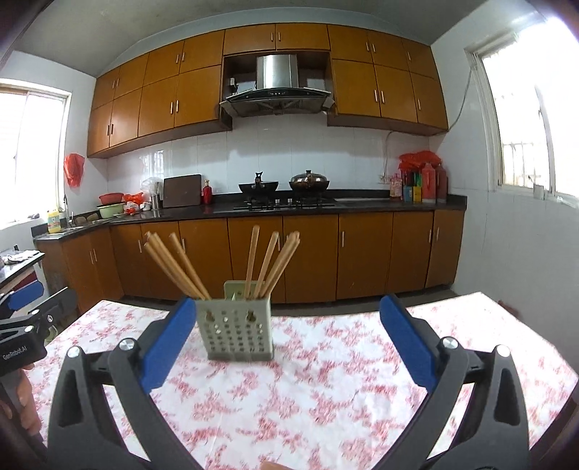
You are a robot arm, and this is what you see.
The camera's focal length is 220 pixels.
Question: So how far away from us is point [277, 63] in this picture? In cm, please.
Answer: 143 cm

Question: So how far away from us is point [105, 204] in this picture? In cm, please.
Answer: 168 cm

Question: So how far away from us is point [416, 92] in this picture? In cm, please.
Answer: 142 cm

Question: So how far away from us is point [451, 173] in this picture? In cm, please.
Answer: 159 cm

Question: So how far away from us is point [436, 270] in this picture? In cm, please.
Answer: 157 cm

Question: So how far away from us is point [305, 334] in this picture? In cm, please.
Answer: 45 cm

